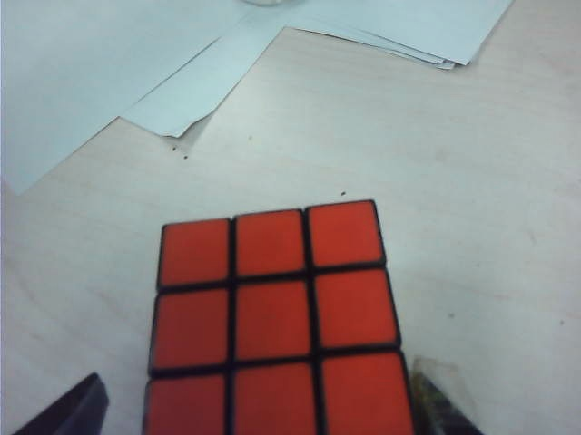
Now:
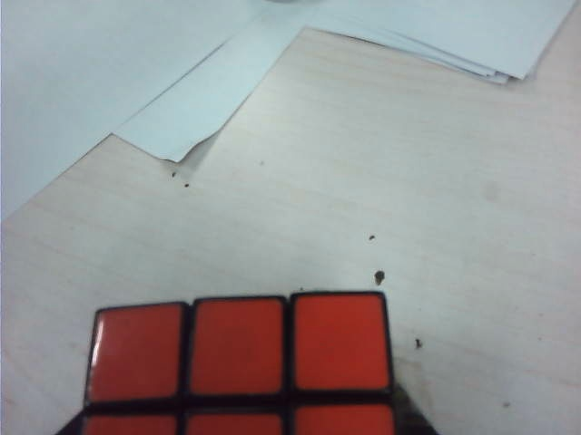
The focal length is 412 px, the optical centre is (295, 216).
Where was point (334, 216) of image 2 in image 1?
[312, 177]
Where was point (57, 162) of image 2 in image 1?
[71, 142]
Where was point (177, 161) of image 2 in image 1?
[177, 137]
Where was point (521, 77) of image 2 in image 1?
[465, 63]
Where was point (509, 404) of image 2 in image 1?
[453, 315]
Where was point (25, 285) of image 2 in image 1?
[47, 243]
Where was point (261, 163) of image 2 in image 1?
[250, 138]
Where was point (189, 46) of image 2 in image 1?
[184, 43]
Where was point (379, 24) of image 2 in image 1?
[347, 23]
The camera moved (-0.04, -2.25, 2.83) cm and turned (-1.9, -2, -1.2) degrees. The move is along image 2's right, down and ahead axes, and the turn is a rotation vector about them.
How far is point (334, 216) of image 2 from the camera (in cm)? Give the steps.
In image 1: (312, 177)
Lens distortion: small
Without the rotation = (312, 177) rotated by (1.9, 2, 1.2) degrees = (327, 164)
Shift in y = 164 - 216 = -52 px
Pixels from centre = 164 - 216 = -52 px
Depth = (focal length * move down - pixels from centre * move ahead) / shift = (412 * (-2.25) - (-52) * 2.83) / (-52) = (-927 - (-147.16)) / (-52) = -779.84 / (-52) = 15.0 cm
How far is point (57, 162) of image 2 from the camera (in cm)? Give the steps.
In image 1: (71, 142)
Lens distortion: small
Without the rotation = (71, 142) rotated by (1.9, 2, 1.2) degrees = (90, 125)
Shift in y = 125 - 162 = -37 px
Pixels from centre = 125 - 216 = -91 px
Depth = (focal length * move down - pixels from centre * move ahead) / shift = (412 * (-2.25) - (-91) * 2.83) / (-37) = (-927 - (-257.53)) / (-37) = -669.47 / (-37) = 18.1 cm
